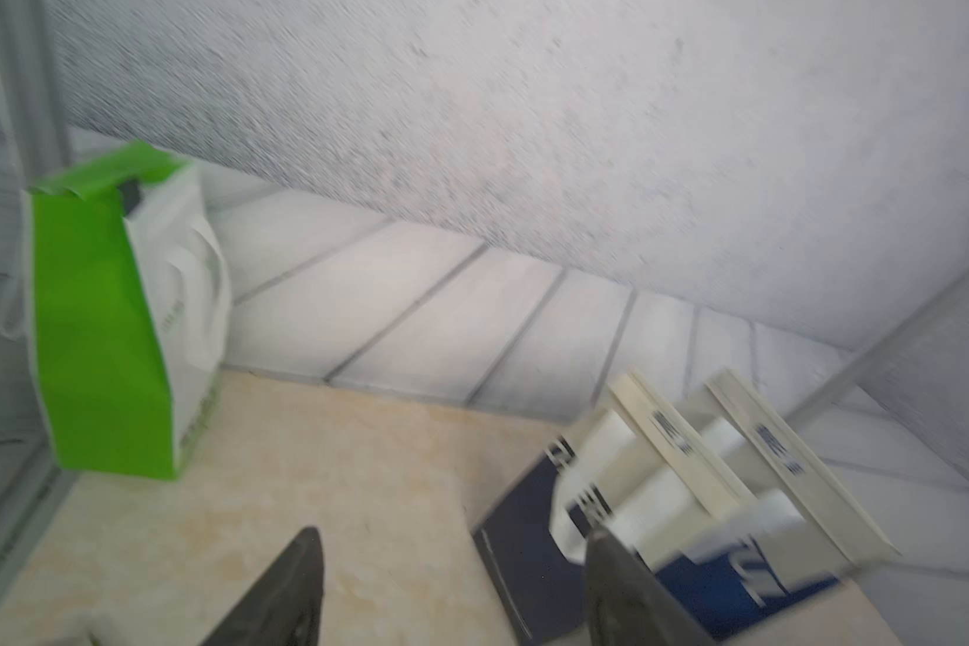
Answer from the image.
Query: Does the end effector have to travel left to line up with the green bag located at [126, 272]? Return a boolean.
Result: True
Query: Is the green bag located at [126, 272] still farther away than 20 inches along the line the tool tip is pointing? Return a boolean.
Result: False
